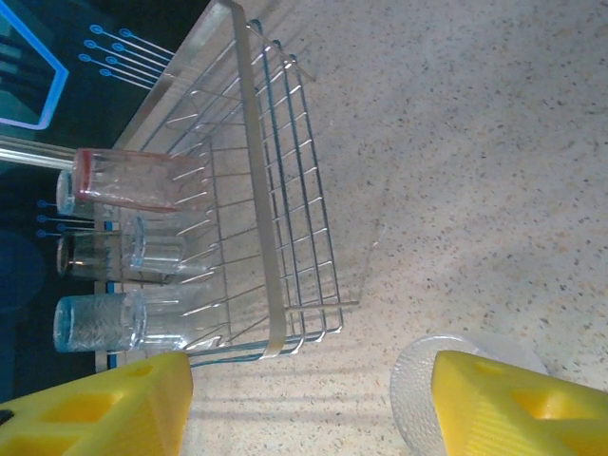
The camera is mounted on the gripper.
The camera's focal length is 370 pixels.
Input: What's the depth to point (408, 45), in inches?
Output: 12.3
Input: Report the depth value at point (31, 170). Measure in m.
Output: 0.862
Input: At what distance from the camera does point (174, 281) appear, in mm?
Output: 548
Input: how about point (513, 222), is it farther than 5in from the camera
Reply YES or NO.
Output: YES
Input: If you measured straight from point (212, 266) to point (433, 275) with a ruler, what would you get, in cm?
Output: 31.5
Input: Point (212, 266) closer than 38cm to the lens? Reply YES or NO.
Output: NO
